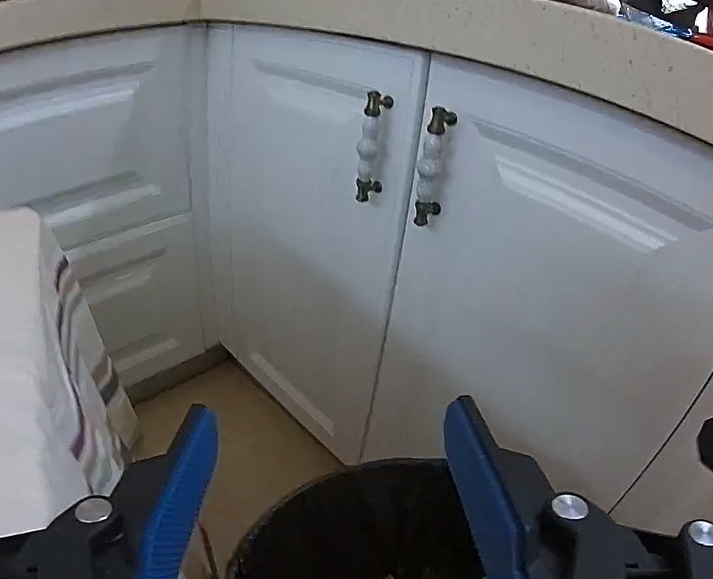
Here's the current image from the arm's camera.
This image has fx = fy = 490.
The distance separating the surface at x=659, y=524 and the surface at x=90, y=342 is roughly 599 mm.
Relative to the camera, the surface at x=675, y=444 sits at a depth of 359 mm.
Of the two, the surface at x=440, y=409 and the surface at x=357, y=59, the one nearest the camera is the surface at x=357, y=59.
